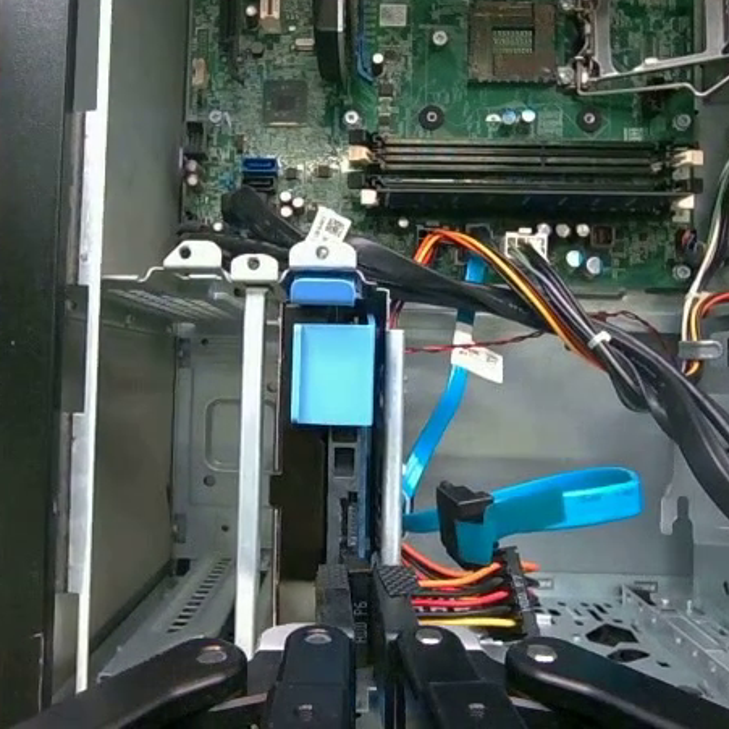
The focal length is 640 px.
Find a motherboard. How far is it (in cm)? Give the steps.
Location: (395, 91)
Opposite edges: (188, 122), (694, 122)
Apparent size = 694 − 188 = 506 px
Physical size ≈ 23.9 cm
Distance from the camera = focal length × physical size ÷ apparent size = 640 × 23.9 ÷ 506 = 30.2 cm
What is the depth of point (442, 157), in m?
0.299
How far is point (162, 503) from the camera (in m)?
0.297
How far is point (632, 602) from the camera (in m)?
0.294
